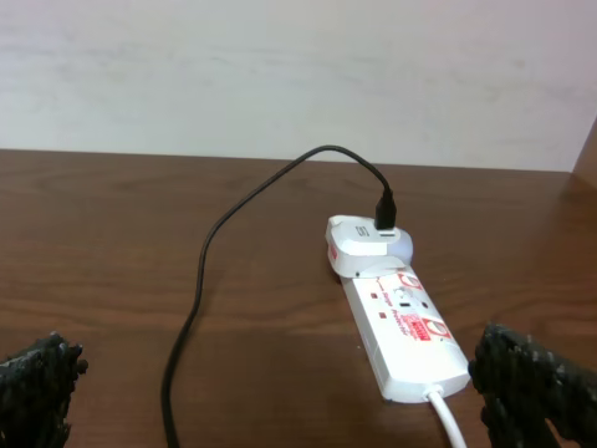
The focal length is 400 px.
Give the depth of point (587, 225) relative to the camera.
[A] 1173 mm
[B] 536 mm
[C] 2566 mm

B

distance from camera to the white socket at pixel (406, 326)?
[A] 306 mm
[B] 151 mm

A

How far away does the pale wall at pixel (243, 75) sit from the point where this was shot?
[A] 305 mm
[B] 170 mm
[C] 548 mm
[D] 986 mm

C

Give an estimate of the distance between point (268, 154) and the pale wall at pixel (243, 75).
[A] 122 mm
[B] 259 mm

A

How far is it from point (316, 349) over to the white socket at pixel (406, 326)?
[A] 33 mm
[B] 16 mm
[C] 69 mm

C

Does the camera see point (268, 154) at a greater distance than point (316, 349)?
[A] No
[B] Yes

B

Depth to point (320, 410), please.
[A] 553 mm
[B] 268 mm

B

